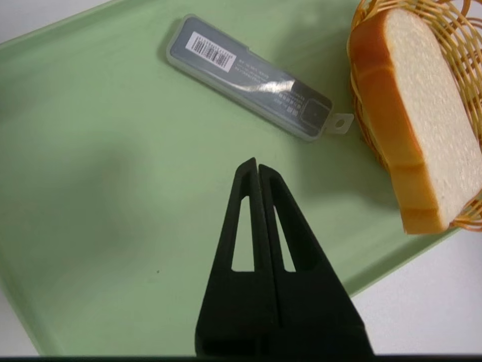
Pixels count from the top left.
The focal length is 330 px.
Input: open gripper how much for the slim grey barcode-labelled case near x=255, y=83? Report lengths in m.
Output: 0.036m
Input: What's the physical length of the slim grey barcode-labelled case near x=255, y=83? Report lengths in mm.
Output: 137mm
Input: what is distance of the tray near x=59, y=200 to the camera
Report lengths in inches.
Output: 8.7in
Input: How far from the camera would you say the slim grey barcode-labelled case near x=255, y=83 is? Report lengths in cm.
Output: 23.2cm
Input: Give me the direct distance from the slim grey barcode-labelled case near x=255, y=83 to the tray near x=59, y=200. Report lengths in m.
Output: 0.160m
